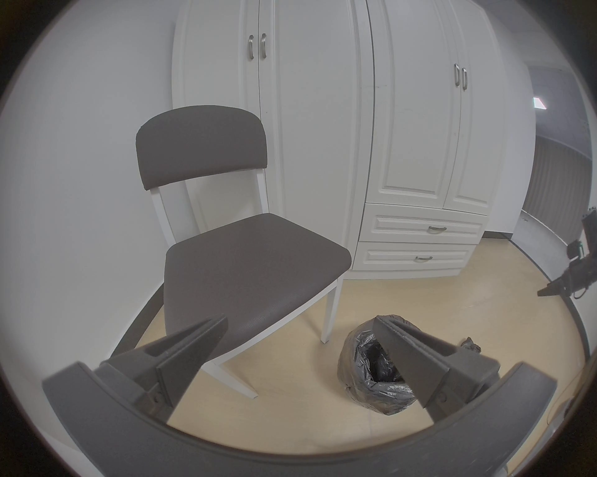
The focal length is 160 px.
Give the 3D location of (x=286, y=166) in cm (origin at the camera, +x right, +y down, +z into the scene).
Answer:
(-4.3, -27.4, 57.6)

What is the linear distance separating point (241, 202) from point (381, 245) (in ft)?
2.196

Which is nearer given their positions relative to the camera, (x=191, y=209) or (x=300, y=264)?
(x=300, y=264)

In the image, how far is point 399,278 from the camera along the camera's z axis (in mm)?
831

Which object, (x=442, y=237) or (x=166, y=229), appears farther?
(x=442, y=237)

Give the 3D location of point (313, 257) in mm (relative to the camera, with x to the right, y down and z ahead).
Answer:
(32, 39, 335)

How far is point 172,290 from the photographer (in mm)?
249

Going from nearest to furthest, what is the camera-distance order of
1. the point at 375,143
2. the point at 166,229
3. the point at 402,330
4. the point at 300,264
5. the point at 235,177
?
the point at 402,330 < the point at 300,264 < the point at 166,229 < the point at 375,143 < the point at 235,177

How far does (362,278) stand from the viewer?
33.47 inches

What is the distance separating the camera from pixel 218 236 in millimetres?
423

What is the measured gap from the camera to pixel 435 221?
0.616 m

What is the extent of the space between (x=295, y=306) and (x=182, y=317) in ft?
0.605

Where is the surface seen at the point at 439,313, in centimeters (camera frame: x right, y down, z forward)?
(71.1, 37.5, 59.8)

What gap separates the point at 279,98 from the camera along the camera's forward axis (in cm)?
44.6

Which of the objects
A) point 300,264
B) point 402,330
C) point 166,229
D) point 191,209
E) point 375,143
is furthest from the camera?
point 191,209

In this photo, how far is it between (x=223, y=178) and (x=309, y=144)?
37.5cm

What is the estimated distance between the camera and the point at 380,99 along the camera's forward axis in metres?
0.409

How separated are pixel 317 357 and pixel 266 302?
0.458 metres

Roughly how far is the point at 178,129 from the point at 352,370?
73.1 centimetres

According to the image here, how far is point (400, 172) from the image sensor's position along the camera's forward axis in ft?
1.766

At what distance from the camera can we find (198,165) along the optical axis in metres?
0.376

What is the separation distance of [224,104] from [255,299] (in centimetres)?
66.6
